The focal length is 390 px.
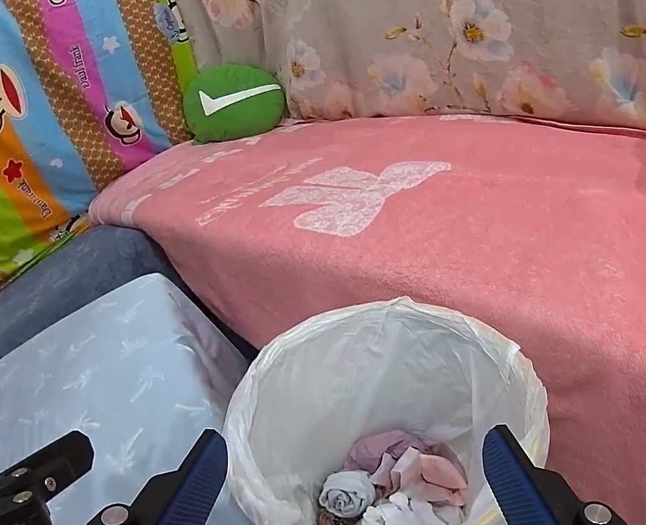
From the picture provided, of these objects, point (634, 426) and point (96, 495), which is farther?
point (96, 495)

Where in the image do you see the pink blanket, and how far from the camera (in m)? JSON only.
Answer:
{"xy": [575, 303], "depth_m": 0.281}

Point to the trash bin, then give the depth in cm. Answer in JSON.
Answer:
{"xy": [528, 411], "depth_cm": 23.0}

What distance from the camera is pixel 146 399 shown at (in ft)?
1.140

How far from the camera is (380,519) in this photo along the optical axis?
1.087 ft

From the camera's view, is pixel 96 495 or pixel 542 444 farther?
pixel 96 495

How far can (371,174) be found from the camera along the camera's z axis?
2.044 feet

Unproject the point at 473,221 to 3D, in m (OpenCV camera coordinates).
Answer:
(0.170, -0.051, 0.429)

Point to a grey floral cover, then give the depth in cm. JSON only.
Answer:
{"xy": [448, 17], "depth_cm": 75.5}

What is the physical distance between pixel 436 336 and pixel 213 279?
1.394 feet

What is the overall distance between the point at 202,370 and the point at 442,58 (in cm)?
86.3

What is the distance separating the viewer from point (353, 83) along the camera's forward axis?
3.512 feet

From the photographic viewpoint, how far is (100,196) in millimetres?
1060

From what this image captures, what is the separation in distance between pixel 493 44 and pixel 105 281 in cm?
99.5

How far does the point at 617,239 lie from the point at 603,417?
19.8 centimetres

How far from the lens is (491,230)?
15.93 inches

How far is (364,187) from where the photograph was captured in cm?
57.9

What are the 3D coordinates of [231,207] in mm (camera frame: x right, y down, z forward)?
(-146, -91, 623)

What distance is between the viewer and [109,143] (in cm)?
105.3

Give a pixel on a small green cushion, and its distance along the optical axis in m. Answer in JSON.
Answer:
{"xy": [234, 103], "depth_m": 1.208}

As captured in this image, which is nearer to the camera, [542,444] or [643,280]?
[542,444]
